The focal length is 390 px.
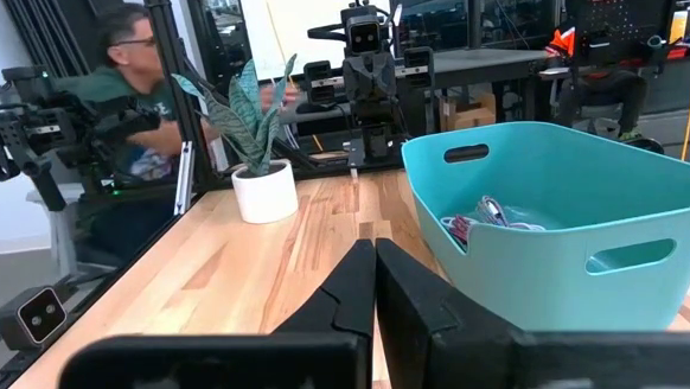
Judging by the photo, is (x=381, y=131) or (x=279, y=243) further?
(x=381, y=131)

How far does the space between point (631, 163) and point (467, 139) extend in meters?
0.170

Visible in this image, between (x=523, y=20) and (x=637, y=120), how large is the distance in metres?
1.199

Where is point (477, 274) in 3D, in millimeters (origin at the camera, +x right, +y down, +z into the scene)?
(98, 59, 287)

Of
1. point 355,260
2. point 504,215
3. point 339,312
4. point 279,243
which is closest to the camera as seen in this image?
point 339,312

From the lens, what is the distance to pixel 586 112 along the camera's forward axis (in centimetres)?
288.2

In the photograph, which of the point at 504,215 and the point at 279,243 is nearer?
the point at 504,215

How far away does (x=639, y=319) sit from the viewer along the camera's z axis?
26.9cm

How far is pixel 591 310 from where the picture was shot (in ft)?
0.869

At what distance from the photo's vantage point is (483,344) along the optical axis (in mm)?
44

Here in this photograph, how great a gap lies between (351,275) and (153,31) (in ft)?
2.386

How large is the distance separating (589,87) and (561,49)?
305 mm

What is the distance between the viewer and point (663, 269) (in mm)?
254

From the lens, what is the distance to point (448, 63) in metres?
1.157

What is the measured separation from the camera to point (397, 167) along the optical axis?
733 millimetres

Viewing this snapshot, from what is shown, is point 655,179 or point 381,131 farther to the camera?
point 381,131

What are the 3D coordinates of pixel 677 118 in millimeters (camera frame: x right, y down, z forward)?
(2546, -586, 2946)

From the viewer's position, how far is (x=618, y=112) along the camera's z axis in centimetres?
287.9

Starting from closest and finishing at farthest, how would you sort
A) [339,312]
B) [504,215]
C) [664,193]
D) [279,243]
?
[339,312] < [664,193] < [504,215] < [279,243]

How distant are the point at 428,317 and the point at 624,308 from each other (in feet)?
0.888

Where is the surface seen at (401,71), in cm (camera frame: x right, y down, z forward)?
(8.3, -18.1, 56.4)

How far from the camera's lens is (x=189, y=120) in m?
0.707

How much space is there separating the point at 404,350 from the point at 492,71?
111.0 centimetres
